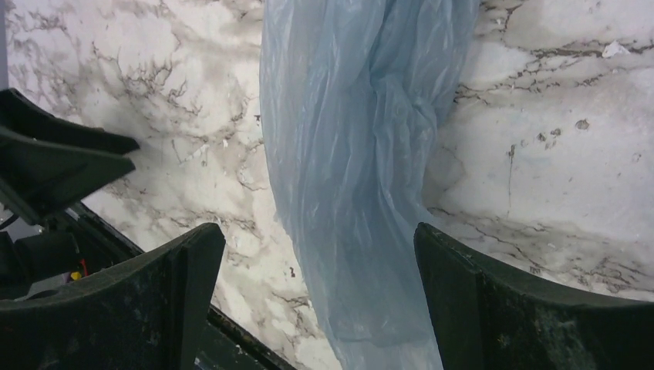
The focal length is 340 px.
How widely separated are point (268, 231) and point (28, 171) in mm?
193

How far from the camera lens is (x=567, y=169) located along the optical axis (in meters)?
0.182

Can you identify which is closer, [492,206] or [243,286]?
[492,206]

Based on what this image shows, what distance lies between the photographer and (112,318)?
7.5 centimetres

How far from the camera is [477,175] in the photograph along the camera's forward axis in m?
0.206

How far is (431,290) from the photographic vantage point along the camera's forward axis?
12.5 centimetres

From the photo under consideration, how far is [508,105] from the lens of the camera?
0.191 m

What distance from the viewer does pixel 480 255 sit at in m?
0.101

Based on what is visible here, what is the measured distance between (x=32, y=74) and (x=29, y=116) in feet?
0.745

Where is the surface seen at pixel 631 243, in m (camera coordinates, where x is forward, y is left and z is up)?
(0.174, -0.159, -0.030)

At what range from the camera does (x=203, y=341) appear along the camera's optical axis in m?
0.376

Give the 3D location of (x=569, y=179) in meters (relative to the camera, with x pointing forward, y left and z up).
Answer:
(0.182, -0.133, 0.004)

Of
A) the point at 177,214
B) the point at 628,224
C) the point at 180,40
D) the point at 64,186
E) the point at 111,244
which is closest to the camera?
the point at 628,224

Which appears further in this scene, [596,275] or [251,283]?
[251,283]

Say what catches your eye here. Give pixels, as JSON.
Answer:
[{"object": "bag", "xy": [355, 169]}]

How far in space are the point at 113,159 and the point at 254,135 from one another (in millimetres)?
123

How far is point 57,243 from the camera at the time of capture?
451 mm

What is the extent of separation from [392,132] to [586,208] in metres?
0.114
